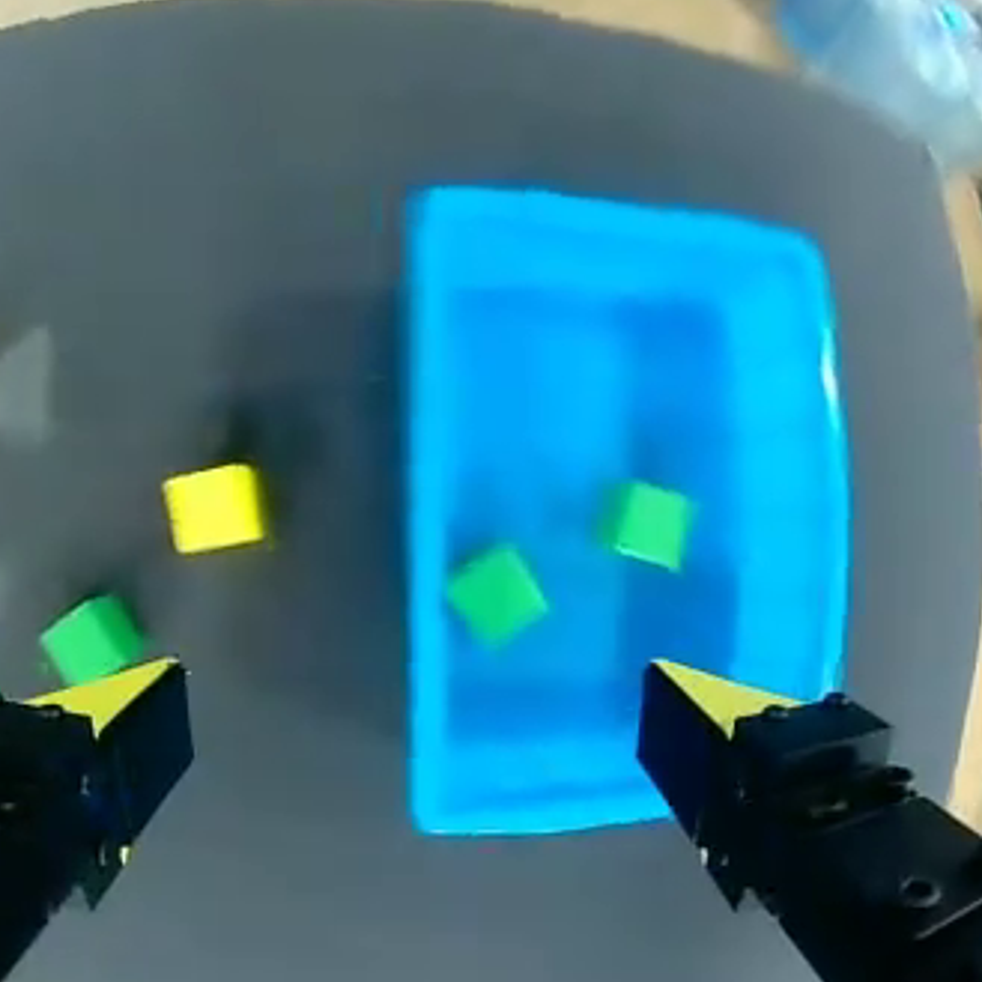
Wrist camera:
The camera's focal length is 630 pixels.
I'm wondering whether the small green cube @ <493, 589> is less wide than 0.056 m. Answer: Yes.
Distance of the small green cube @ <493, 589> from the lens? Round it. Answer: Close to 0.24 m.
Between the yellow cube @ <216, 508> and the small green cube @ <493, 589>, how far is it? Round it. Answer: Approximately 0.11 m.
